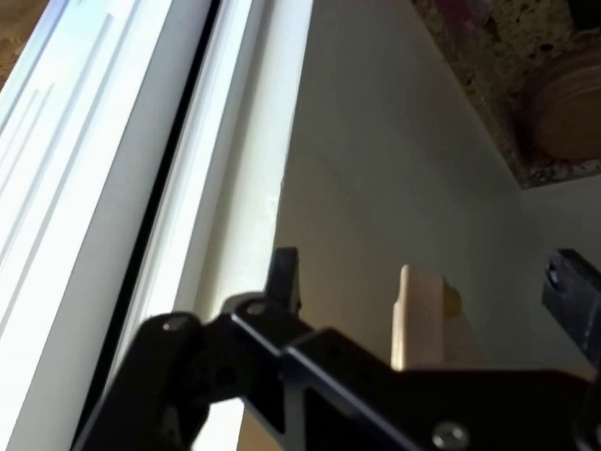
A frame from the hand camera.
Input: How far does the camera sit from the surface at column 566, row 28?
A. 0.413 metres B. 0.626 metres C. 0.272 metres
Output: B. 0.626 metres
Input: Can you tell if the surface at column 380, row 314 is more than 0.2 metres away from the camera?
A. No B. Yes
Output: B. Yes
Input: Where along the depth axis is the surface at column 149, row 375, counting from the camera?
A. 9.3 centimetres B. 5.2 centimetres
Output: A. 9.3 centimetres
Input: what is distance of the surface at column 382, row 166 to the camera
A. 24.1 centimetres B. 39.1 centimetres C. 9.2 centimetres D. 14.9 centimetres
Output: B. 39.1 centimetres
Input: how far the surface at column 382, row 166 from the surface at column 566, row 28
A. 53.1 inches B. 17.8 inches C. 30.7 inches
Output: B. 17.8 inches
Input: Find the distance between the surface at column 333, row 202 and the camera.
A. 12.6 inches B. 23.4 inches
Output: A. 12.6 inches
